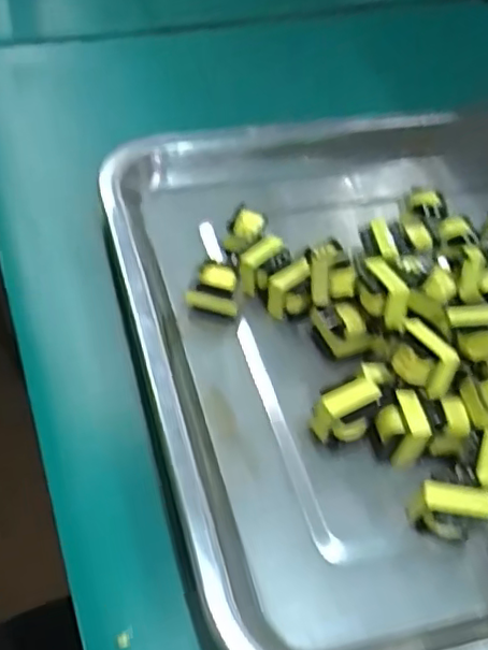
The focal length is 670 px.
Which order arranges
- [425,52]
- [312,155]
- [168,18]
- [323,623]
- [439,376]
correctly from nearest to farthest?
[323,623] < [439,376] < [312,155] < [168,18] < [425,52]

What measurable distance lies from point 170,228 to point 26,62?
17.0 cm

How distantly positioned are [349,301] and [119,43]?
28.9cm

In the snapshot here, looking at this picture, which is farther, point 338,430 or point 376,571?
point 338,430

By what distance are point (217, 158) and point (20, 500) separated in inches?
41.59

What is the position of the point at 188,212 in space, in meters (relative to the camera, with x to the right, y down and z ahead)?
(-0.031, -0.062, 0.368)

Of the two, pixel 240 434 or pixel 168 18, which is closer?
pixel 240 434

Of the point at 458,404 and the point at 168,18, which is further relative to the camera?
the point at 168,18

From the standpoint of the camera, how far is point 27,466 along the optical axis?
124.9cm

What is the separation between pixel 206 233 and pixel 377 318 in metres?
0.112

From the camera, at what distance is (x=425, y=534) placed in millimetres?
251

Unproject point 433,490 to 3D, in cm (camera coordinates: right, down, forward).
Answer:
(6.7, 5.9, 24.3)

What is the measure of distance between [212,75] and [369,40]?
13.5 cm

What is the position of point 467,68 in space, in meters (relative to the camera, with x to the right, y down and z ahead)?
(0.185, -0.214, 0.586)

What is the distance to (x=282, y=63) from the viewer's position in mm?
542

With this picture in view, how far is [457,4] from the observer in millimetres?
569

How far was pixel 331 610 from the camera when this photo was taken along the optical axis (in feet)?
0.754

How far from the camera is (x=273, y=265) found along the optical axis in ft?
1.015

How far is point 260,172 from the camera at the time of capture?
385mm

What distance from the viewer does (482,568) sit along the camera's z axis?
24.7cm

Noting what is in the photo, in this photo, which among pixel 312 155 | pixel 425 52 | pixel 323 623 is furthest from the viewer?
pixel 425 52

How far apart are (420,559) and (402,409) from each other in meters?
0.055

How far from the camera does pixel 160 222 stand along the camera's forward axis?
36.0 centimetres
